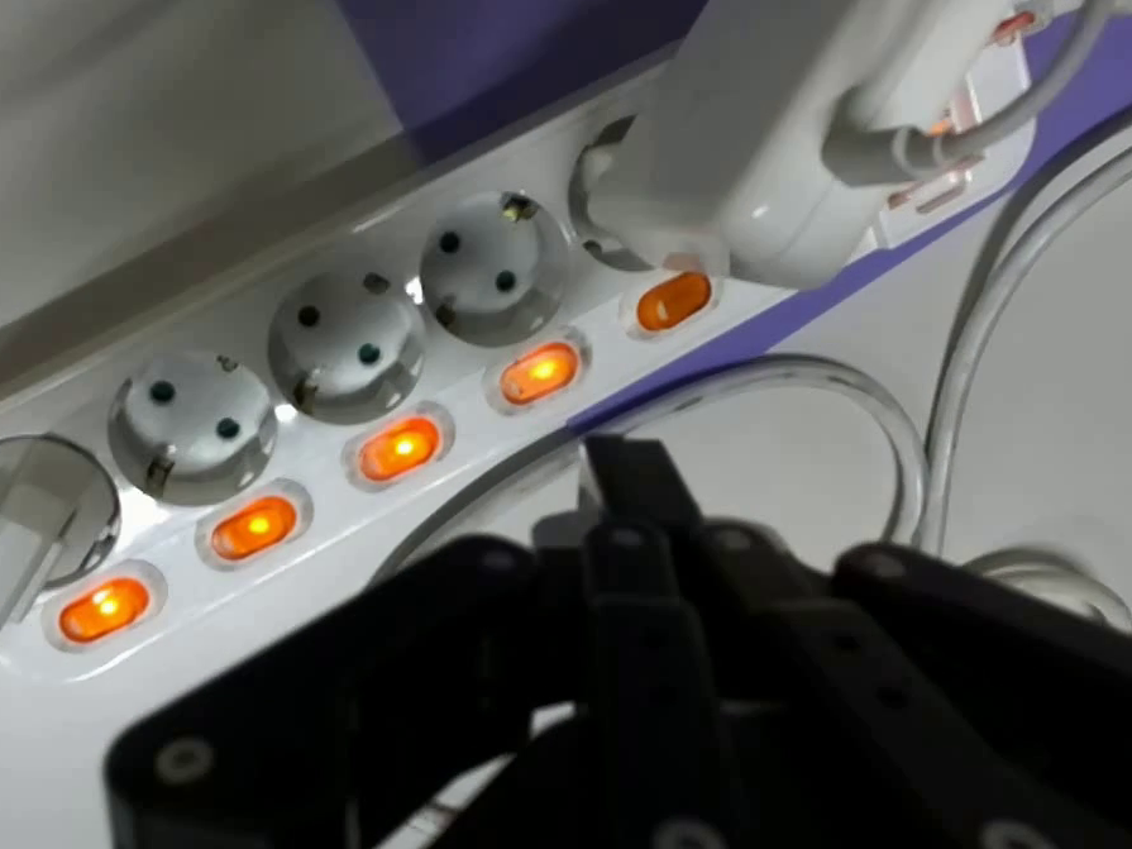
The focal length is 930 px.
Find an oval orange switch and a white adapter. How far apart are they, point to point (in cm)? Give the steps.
Oval orange switch: pixel (257, 528), depth ≈ 23.7 cm
White adapter: pixel (841, 30), depth ≈ 16.3 cm
Gap across the image ≈ 15.4 cm
Depth gap = 23.7 - 16.3 = 7.4 cm
Distance = √(gap across the image² + depth gap²) = √(15.4² + 7.4²) = 17.1 cm
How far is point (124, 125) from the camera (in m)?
0.241
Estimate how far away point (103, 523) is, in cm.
22.4
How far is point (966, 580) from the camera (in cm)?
11.9
